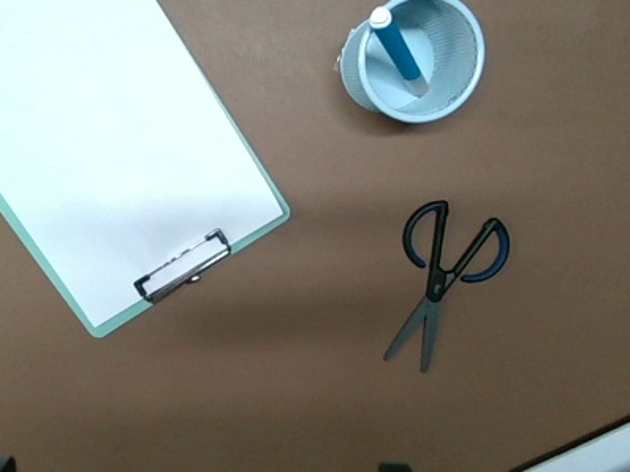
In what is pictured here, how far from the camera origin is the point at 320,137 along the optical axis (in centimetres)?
54.7

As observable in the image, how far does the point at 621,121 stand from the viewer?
57.2 cm

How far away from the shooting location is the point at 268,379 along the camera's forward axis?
0.586 m

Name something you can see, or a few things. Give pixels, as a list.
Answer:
- pale blue mesh cup (413,57)

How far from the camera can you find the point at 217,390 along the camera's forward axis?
58.2 cm

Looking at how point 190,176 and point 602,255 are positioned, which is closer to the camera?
point 190,176

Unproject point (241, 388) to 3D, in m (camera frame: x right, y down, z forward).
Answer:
(-0.072, 0.148, 0.584)

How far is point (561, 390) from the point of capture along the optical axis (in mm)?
618

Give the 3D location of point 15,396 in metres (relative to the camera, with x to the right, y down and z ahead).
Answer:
(-0.292, 0.157, 0.562)

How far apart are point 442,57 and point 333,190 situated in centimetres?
14.2

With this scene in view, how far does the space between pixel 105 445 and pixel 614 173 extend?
0.542 m

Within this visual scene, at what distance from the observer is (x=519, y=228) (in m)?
0.582

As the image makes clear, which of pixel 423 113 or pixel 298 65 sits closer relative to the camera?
pixel 423 113

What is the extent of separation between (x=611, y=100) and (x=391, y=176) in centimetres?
20.0

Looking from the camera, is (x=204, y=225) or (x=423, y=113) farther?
(x=204, y=225)

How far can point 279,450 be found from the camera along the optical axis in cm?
60.1

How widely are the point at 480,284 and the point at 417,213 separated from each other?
9.3cm

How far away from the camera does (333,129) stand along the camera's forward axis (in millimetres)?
546
